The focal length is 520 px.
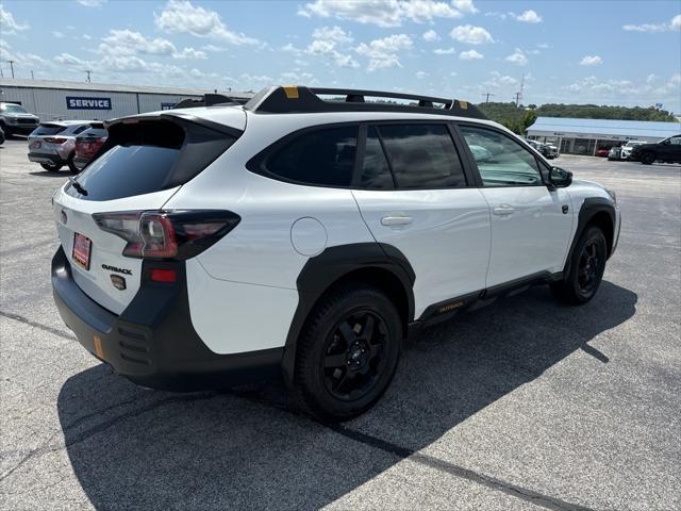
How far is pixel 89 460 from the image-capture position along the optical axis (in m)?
2.62

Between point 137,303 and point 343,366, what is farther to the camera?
point 343,366

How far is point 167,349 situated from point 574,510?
197 cm

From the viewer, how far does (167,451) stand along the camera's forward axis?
2705 mm

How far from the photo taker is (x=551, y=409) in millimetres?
3193

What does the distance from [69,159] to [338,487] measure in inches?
590

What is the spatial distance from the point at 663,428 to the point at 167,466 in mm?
2789

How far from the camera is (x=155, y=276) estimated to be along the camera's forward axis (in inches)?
89.6

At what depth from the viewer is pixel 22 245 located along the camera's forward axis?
6871mm

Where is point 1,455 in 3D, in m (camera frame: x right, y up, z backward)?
(-1.75, -1.03, -2.66)

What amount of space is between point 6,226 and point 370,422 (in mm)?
7424

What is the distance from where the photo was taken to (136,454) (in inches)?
106

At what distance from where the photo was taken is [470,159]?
3.65 m

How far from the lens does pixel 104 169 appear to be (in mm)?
2922

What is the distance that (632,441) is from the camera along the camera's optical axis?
9.45 feet

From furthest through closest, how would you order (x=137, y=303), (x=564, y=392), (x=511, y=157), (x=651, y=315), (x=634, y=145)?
(x=634, y=145), (x=651, y=315), (x=511, y=157), (x=564, y=392), (x=137, y=303)

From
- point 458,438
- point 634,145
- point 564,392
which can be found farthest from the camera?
point 634,145

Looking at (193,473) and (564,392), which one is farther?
(564,392)

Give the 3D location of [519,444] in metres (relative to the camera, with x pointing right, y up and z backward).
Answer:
(0.98, -1.04, -2.83)

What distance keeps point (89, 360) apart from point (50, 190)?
9.67m

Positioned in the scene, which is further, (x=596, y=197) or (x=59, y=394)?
(x=596, y=197)

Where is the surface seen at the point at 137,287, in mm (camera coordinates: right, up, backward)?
(-927, -148, -2357)

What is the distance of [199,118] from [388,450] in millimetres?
1983
